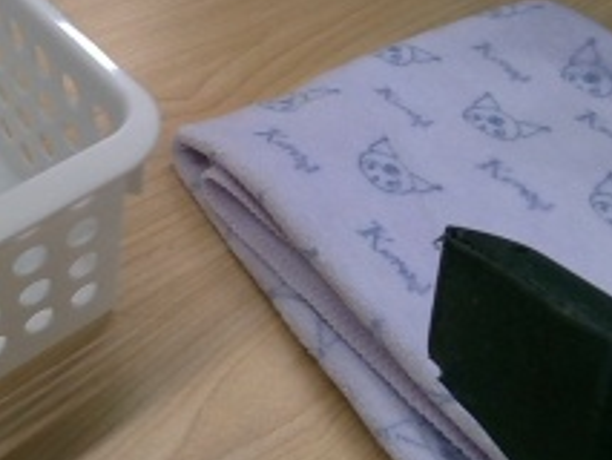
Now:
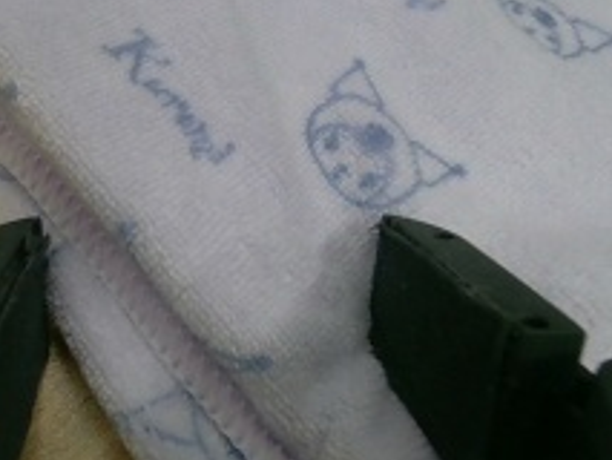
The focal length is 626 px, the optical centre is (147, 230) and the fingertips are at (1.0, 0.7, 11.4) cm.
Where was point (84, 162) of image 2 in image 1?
[355, 289]
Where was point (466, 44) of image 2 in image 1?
[569, 232]
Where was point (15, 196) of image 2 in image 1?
[305, 310]
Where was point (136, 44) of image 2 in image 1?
[373, 230]
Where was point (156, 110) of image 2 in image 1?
[388, 266]
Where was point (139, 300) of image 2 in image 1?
[386, 367]
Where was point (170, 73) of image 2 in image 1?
[393, 246]
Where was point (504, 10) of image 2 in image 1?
[594, 208]
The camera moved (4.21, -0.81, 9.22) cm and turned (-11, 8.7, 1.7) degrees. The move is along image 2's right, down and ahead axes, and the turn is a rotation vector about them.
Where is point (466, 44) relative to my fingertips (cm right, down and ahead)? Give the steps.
In image 1: (569, 232)
Lens distortion: small
With the camera's turn undone = (569, 232) rotated by (11, -8.7, -1.7) degrees = (447, 105)
Parallax in y = 105 − 44 = 61 px
Pixels from centre = 105 − 230 = -125 px
Depth = (focal length × move down − pixels from centre × move ahead) / parallax = (626 × (-0.81) − (-125) × 9.22) / 61 = (-507.06 − (-1152.5)) / 61 = 645.44 / 61 = 10.6 cm
Right of the camera = (x − centre x) × depth / focal length = (466 − 147) × 10.6 / 626 = 5.4 cm
Down from the camera = (y − centre y) × depth / focal length = (44 − 230) × 10.6 / 626 = -3.1 cm
Offset = (right, down, depth) − fingertips = (5.4, -3.1, 10.6) − (1.0, 0.7, 11.4) = (4.4, -3.8, -0.8) cm
If I closed now, would that point be between the fingertips? no
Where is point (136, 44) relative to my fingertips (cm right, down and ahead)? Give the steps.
In image 1: (373, 230)
Lens distortion: small
With the camera's turn undone = (373, 230) rotated by (11, -8.7, -1.7) degrees = (272, 105)
Parallax in x = 272 − 136 = 136 px
Pixels from centre = 272 − 147 = 125 px
Depth = (focal length × move right − pixels from centre × move ahead) / parallax = (626 × 4.21 − 125 × 9.22) / 136 = (2635.46 − 1152.5) / 136 = 1482.96 / 136 = 10.9 cm
Right of the camera = (x − centre x) × depth / focal length = (136 − 147) × 10.9 / 626 = -0.2 cm
Down from the camera = (y − centre y) × depth / focal length = (44 − 230) × 10.9 / 626 = -3.2 cm
Offset = (right, down, depth) − fingertips = (-0.2, -3.2, 10.9) − (1.0, 0.7, 11.4) = (-1.2, -3.9, -0.5) cm
If I closed now, would that point be between the fingertips? no
